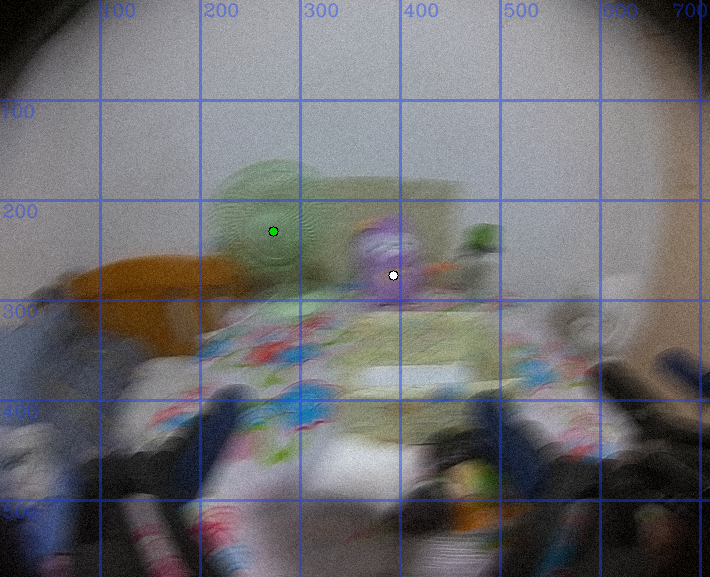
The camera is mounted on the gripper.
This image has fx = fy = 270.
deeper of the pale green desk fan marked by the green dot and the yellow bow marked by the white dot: yellow bow
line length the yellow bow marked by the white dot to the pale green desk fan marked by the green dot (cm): 27.6
